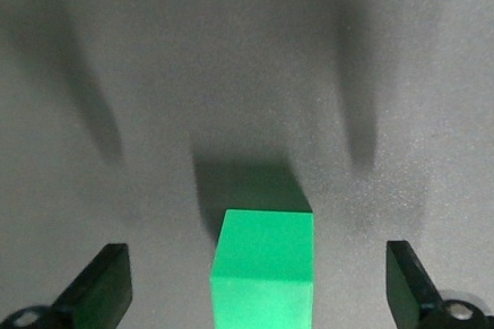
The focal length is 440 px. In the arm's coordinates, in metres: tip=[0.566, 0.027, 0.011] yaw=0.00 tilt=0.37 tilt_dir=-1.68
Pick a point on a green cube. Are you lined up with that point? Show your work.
Green cube: at (265, 293)
Spot straight below the gripper: (259, 271)
Offset right in the image ≈ 0.004 m
Offset up in the image ≈ 0.007 m, ignoring height (the point only appears below the landing spot because of the viewpoint)
Image right, in the arm's axes = (cos(yaw), sin(yaw)) = (cos(0.00), sin(0.00)) = (1.000, 0.000)
Image up, in the arm's axes = (-sin(yaw), cos(yaw)) = (0.000, 1.000)
Move = offset right · image right + offset up · image up = 0.004 · (1.000, 0.000) + 0.007 · (0.000, 1.000) = (0.004, 0.007) m
Target = tip + move = (0.566, 0.027) + (0.004, 0.007) = (0.570, 0.034) m
Length of the move = √(0.004² + 0.007²) = 0.008 m
Lined up (within 0.02 m)? 0.008 < 0.02, so yes
